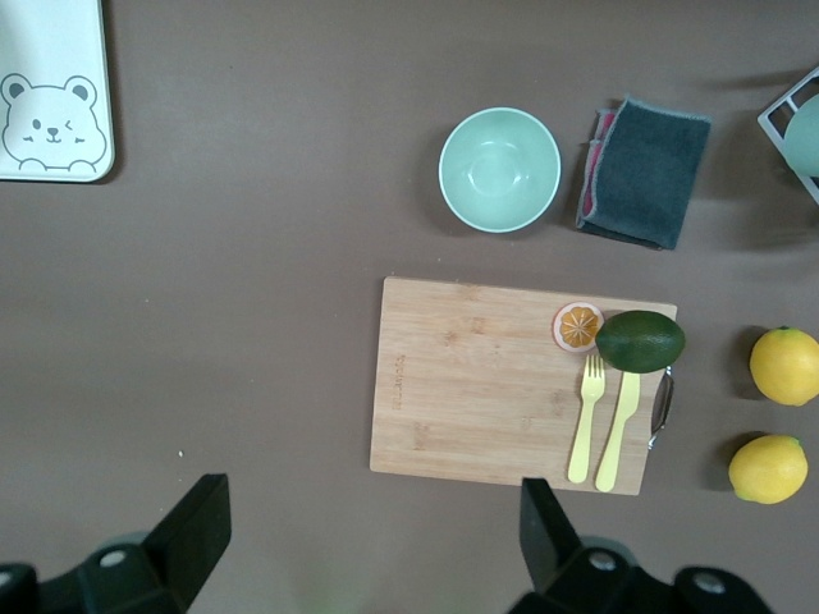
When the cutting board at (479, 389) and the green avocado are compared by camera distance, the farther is the cutting board.
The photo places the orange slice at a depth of 54.9cm.
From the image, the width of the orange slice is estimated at 4.8cm.
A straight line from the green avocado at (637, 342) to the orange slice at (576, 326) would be 7.0cm long.
